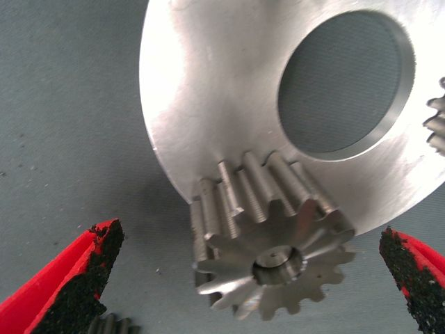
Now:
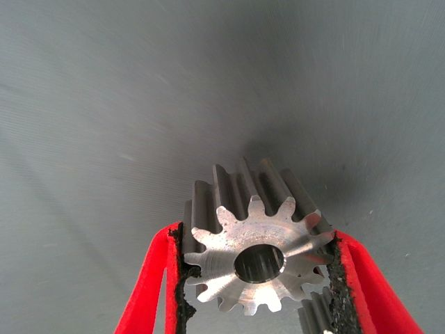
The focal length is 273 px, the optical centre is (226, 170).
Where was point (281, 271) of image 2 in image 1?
moved
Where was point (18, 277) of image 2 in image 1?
out of view
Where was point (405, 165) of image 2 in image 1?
[86, 163]
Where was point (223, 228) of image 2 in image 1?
moved
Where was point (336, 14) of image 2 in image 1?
out of view
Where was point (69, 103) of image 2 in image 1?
out of view
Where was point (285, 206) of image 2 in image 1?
moved
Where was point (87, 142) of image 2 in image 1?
out of view
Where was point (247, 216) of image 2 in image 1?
moved
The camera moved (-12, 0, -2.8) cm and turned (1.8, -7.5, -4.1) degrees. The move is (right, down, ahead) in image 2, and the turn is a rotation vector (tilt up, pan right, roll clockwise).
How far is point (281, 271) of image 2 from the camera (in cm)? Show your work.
In image 1: it moved, so can't triangulate
Depth ~ 8.4 cm
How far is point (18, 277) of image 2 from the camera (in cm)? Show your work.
In image 1: out of view, so can't triangulate
Depth ~ 15.7 cm
